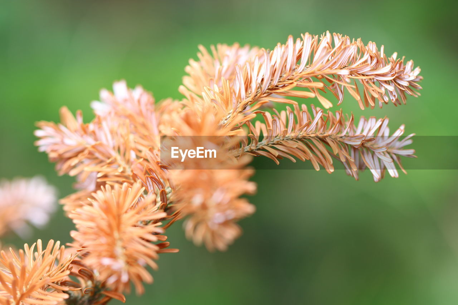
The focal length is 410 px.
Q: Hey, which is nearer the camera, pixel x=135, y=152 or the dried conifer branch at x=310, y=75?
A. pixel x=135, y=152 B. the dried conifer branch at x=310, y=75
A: B
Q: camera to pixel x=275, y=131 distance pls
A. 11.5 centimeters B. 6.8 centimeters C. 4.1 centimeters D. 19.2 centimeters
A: D
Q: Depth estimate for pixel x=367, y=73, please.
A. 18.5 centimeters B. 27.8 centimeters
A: A
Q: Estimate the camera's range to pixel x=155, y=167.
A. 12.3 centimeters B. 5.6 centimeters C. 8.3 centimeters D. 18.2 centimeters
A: D
